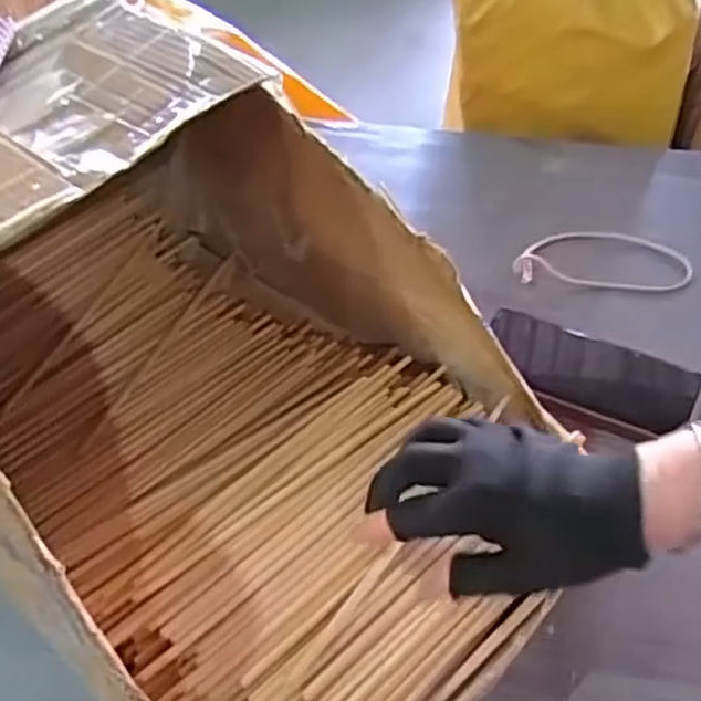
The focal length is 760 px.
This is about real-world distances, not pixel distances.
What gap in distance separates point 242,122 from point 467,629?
366 millimetres

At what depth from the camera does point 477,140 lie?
2.657 feet

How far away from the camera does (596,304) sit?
650 mm

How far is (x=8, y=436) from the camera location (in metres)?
0.52

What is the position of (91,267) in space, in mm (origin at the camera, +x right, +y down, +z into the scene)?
(-213, -66, 615)

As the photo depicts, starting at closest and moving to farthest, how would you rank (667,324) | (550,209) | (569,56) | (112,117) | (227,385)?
1. (112,117)
2. (227,385)
3. (667,324)
4. (550,209)
5. (569,56)

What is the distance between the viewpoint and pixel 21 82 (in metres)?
0.50

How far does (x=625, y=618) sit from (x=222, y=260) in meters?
0.45

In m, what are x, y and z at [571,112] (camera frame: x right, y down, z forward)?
(0.254, -0.273, 0.926)

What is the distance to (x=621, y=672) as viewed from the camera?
1.408 feet

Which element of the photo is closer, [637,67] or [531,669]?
[531,669]

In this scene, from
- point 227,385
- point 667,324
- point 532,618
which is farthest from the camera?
point 667,324

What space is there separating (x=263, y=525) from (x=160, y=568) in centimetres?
6.4

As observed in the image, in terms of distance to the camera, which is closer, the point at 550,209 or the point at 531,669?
the point at 531,669

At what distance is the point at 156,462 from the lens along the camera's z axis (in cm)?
49.1

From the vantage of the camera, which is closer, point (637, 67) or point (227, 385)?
point (227, 385)

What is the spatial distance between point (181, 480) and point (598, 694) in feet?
0.91

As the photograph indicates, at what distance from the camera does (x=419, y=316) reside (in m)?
0.53

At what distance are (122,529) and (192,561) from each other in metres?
0.05

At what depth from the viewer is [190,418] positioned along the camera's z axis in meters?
0.53

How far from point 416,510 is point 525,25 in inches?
25.32

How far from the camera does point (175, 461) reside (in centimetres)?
49.1

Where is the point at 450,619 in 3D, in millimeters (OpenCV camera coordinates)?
(52, 144, 393)
